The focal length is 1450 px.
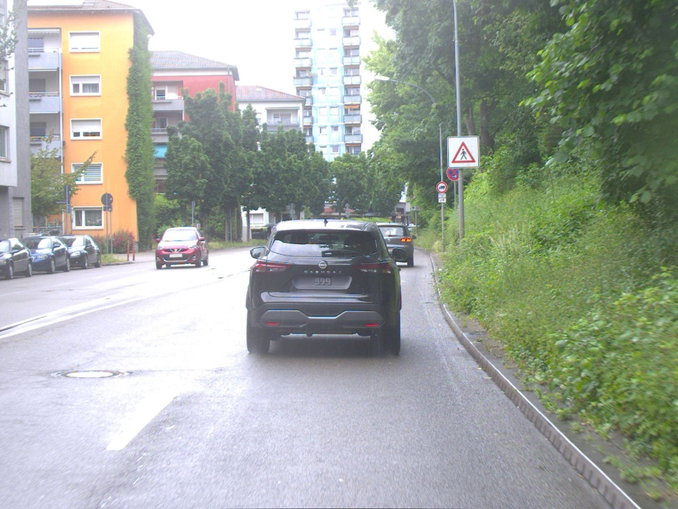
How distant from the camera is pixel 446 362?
16.5 m

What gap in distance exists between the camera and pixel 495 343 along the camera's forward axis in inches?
682

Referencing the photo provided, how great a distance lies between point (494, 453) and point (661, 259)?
528cm

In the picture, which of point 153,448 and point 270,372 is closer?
point 153,448

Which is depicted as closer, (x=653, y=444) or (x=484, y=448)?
(x=653, y=444)

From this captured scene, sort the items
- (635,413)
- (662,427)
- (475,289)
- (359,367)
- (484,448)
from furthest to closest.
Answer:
(475,289)
(359,367)
(484,448)
(635,413)
(662,427)

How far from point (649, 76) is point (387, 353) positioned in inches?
232

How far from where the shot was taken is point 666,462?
8.46 m

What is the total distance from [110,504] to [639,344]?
11.3 ft

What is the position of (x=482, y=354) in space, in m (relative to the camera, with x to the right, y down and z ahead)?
(1.75, 1.20, 17.65)

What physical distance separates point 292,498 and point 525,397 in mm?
4837

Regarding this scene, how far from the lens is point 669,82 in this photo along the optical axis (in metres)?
10.7

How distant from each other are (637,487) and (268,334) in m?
8.57

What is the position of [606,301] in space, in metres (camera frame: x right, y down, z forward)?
(2.17, 0.38, 11.78)

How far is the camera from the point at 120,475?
8945mm

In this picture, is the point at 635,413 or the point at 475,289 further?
the point at 475,289

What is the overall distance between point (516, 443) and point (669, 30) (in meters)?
3.28

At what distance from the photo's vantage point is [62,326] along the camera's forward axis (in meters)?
21.4

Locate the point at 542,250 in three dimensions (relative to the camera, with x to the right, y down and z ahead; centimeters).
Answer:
(328, -7, 2340)

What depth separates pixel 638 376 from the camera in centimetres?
918

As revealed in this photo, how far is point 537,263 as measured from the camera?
20.5m

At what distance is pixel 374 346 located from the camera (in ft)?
52.6

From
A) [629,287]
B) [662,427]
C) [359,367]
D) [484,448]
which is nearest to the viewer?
[662,427]
